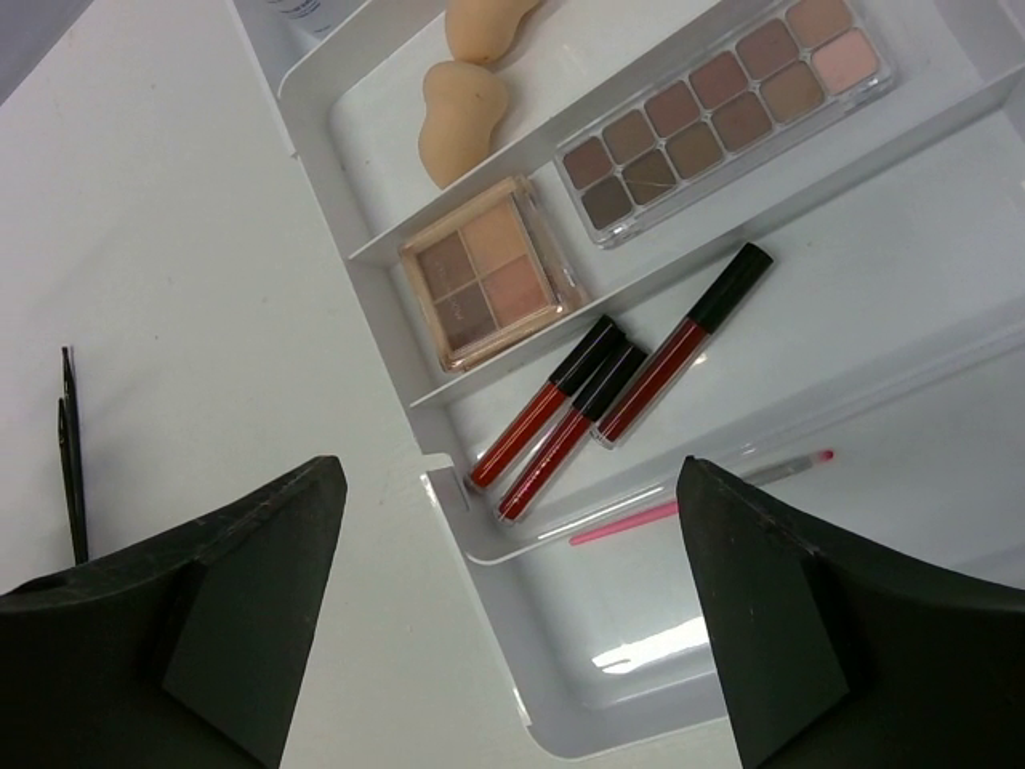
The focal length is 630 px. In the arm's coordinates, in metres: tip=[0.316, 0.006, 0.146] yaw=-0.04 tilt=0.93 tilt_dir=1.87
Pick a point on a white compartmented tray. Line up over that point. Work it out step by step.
White compartmented tray: pixel (641, 641)
Spot straight below the gripper: (641, 428)
Offset right in the picture ≈ -0.001 m
Offset up in the picture ≈ -0.095 m
Picture right, in the arm's axes = (cos(yaw), sin(yaw)) = (cos(-0.04), sin(-0.04)) = (0.999, -0.040)
Picture up, in the arm's axes = (-sin(yaw), cos(yaw)) = (0.040, 0.999)
Move = offset right × picture right + offset up × picture up = -0.001 × (0.999, -0.040) + (-0.095) × (0.040, 0.999) = (-0.005, -0.095) m
Goal = tip + move = (0.316, 0.006) + (-0.005, -0.095) = (0.311, -0.089) m
Length of the move = √((-0.005)² + (-0.095)²) = 0.095 m
Lined up already (within 0.02 m)? 0.095 ≥ 0.02, so no
